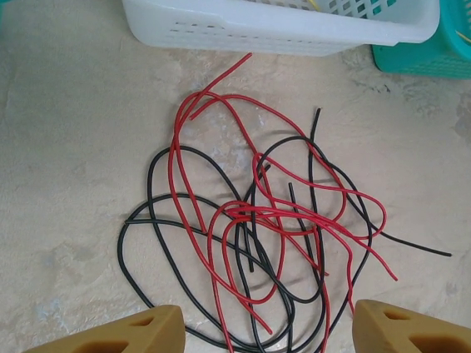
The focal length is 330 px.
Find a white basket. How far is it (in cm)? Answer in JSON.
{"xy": [237, 25], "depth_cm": 17.5}
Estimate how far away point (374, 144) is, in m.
0.361
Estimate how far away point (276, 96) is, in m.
0.306
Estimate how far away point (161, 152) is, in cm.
24.5
